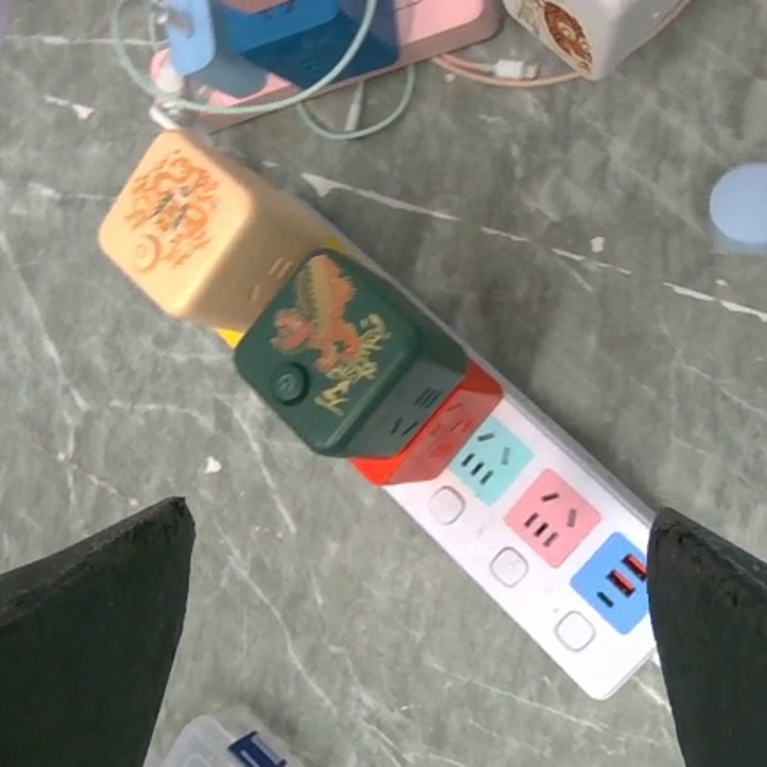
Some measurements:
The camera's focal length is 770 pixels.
Would moving the white power strip at pixel [534, 548] rightward in the camera view bring it horizontally closer to the green cube adapter at pixel [340, 352]? Format: JSON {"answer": "no"}
Scanning this image right to left, as in Arabic, would you reach the white power strip at pixel [534, 548] before or after the centre? Format: JSON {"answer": "before"}
Scanning the photo bottom row first and moving up, which gets encountered later, the white power strip at pixel [534, 548] or the green cube adapter at pixel [340, 352]? Format: JSON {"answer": "the green cube adapter"}
